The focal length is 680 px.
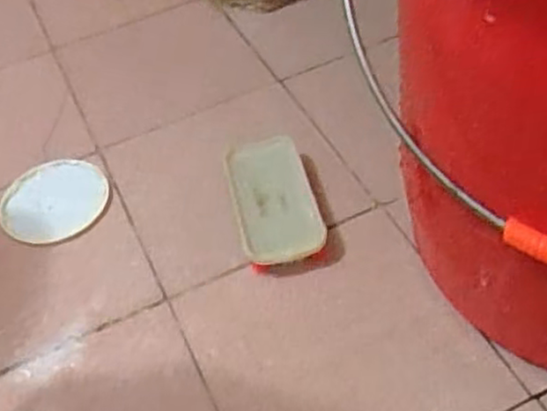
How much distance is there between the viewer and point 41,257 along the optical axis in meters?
0.591

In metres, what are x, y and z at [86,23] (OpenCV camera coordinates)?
(-0.226, -0.220, 0.818)

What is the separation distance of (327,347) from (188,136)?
273mm

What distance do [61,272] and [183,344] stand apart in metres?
0.137

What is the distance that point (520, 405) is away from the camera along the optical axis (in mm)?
471

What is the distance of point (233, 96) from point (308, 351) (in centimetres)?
30.5

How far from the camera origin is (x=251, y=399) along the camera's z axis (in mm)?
493

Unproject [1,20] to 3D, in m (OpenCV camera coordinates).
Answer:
(-0.330, -0.224, 0.820)

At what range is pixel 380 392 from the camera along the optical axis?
48.8cm

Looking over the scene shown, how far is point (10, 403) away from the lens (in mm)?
505

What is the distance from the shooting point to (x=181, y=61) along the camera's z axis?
2.487ft

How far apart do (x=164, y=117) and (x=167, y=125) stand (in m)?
0.014

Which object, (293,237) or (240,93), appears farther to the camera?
(240,93)

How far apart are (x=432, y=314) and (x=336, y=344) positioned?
0.077 meters

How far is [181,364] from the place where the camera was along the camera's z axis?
0.509 metres

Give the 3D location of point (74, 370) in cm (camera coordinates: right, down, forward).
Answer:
(-15.3, 12.7, 51.8)

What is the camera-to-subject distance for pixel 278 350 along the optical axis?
0.515 meters

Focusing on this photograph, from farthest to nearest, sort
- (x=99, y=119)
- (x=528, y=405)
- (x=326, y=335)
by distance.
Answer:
1. (x=99, y=119)
2. (x=326, y=335)
3. (x=528, y=405)

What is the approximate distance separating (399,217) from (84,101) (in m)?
0.363

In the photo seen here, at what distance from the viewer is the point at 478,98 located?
14.16 inches

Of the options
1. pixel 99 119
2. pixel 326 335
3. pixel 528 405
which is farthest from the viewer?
pixel 99 119

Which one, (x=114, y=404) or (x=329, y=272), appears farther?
(x=329, y=272)
